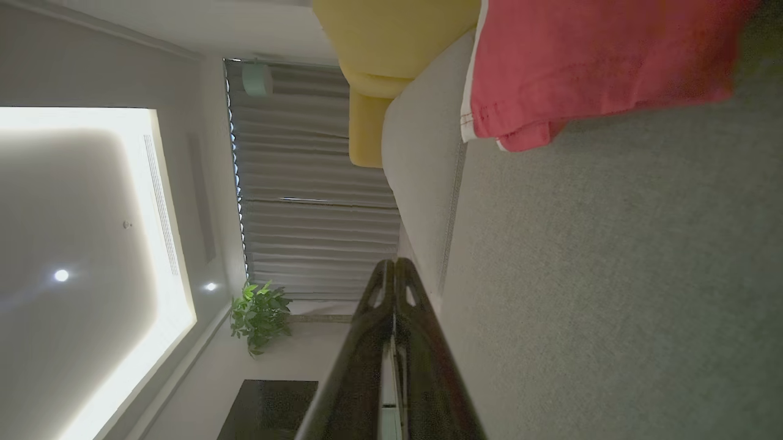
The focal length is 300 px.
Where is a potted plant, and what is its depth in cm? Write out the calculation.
Position in the image: (259, 307)
Edges: (231, 334), (285, 298)
Span in pixels = sqrt((285 - 231)**2 + (334 - 298)**2) = 65 px
True span ~ 71.1 cm
Depth = focal length * true span / span in pixels = 300 * 71.1 / 65 = 328.2 cm
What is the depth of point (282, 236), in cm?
389.9
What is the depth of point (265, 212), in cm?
377.1
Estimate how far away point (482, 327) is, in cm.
28.4
